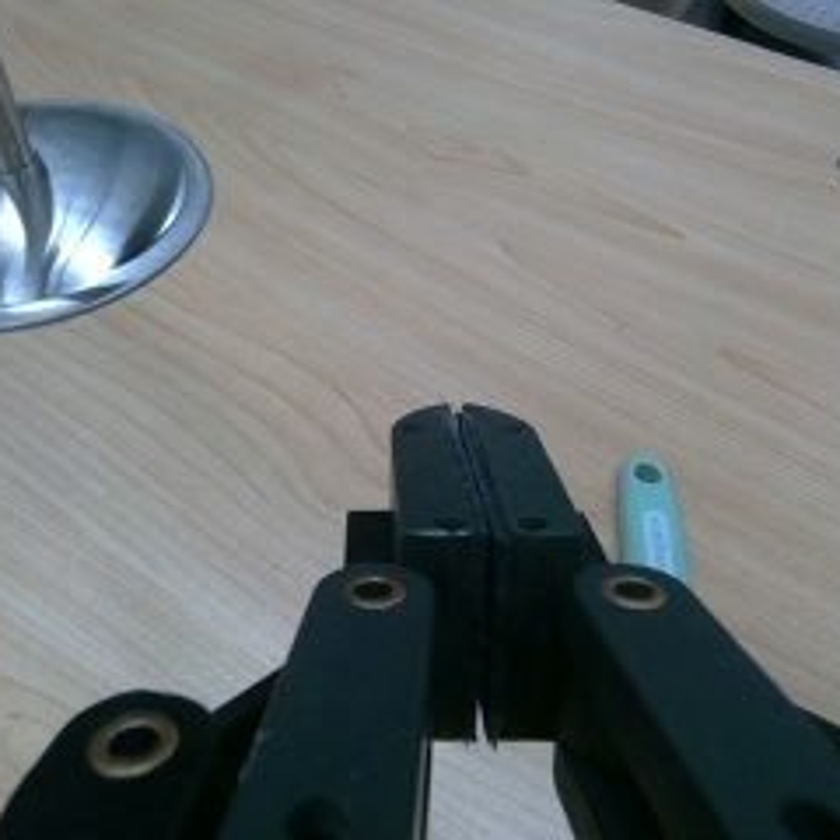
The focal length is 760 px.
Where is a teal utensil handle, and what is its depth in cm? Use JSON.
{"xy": [652, 533], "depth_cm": 20.9}
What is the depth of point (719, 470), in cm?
23.4
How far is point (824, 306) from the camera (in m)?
0.283
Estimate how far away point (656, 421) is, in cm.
24.6
